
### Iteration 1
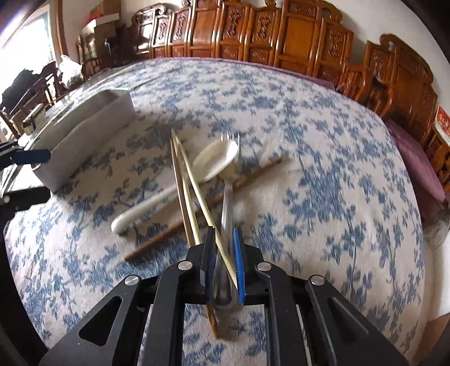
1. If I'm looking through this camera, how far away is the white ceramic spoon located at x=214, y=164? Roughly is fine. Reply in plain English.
The camera is 18 cm from the white ceramic spoon located at x=214, y=164.
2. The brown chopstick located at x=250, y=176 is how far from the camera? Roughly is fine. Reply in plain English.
Around 18 cm.
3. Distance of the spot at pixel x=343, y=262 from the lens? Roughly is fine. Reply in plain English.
About 13 cm.

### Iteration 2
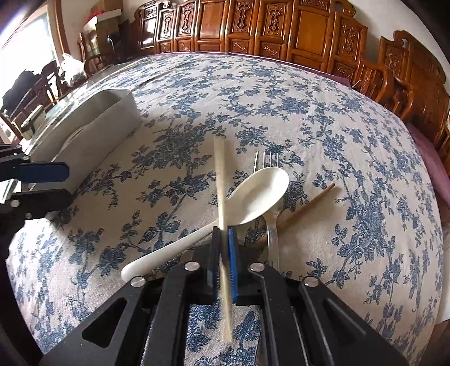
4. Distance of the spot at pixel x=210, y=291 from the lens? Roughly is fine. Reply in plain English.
Roughly 7 cm.
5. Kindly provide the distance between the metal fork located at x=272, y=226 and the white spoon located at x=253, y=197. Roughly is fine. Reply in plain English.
Straight line: 3 cm.
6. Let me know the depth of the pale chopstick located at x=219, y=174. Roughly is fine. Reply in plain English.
Looks like 16 cm.
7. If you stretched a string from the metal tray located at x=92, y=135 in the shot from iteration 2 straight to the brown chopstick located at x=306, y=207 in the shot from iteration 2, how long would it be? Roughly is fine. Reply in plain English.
Roughly 24 cm in a straight line.
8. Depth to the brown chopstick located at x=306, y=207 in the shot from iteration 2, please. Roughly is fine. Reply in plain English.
14 cm.
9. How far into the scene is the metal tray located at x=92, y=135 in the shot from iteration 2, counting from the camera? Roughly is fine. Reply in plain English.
It's 15 cm away.
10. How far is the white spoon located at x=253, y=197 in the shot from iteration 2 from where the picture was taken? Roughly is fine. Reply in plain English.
Roughly 14 cm.
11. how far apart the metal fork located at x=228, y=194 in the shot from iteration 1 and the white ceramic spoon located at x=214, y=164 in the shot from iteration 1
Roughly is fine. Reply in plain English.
Around 4 cm.
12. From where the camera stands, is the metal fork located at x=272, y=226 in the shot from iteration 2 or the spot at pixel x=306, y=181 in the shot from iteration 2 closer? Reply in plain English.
Going with the metal fork located at x=272, y=226 in the shot from iteration 2.
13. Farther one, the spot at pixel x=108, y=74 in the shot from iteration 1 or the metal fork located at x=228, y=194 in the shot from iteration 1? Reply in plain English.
The spot at pixel x=108, y=74 in the shot from iteration 1 lies farther out.
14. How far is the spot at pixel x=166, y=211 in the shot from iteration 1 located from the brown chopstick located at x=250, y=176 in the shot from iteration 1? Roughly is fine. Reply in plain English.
Roughly 9 cm in a straight line.
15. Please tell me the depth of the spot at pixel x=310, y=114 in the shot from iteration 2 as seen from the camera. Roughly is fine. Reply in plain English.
It's about 23 cm away.
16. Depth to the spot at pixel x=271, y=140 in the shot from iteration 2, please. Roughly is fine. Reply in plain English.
About 19 cm.
